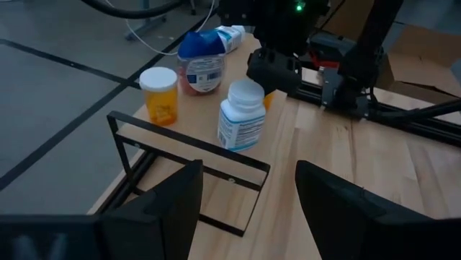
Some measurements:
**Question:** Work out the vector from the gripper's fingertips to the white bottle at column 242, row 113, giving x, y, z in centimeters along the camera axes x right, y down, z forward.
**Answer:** [0.1, -4.0, 14.8]

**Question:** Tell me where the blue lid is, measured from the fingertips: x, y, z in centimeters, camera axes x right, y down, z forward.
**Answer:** [-5.0, -14.0, 20.9]

